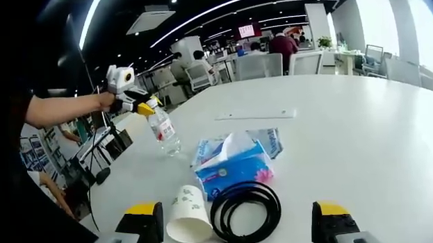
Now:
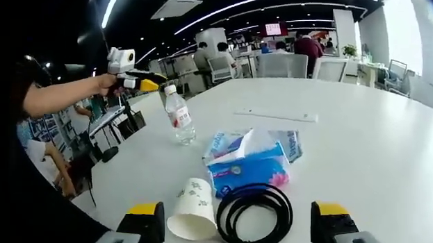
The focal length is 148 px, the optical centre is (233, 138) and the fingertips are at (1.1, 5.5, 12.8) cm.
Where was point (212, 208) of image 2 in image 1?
[205, 210]
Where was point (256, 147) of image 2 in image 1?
[237, 148]
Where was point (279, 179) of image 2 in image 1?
[263, 175]
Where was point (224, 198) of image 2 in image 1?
[215, 200]
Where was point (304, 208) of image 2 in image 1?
[291, 199]
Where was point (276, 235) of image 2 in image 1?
[269, 226]
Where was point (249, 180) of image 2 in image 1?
[236, 180]
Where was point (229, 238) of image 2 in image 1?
[225, 235]
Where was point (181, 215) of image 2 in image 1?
[177, 220]
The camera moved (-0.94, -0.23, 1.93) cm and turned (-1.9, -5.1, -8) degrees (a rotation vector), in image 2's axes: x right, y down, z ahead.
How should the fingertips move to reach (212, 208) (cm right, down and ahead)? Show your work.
Same point in image 1: (205, 210)
Lens distortion: small
Without the rotation = (205, 210) rotated by (1.9, 5.1, 8) degrees = (210, 199)
Parallax in y = 199 - 208 = -9 px, too small to triangulate
Estimated depth: about 20.0 cm
Right of the camera: about -3.0 cm
Down from the camera: about 10.4 cm
From the fingertips = (right, down, depth) - fingertips = (-3.0, 10.4, 20.0) - (1.1, 5.5, 12.8) = (-4.1, 4.9, 7.2) cm
Between the fingers? no
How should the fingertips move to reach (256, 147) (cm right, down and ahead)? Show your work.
Same point in image 1: (237, 148)
Lens distortion: small
Without the rotation = (237, 148) rotated by (1.9, 5.1, 8) degrees = (249, 145)
Parallax in x = 249 - 256 = -7 px, too small to triangulate
Estimated depth: about 24.9 cm
Right of the camera = (x - centre x) * depth / focal length = (256 - 233) * 24.9 / 148 = 3.9 cm
Down from the camera = (y - centre y) * depth / focal length = (147 - 138) * 24.9 / 148 = 1.5 cm
From the fingertips = (right, down, depth) - fingertips = (3.9, 1.5, 24.9) - (1.1, 5.5, 12.8) = (2.8, -4.0, 12.1) cm
Between the fingers? no
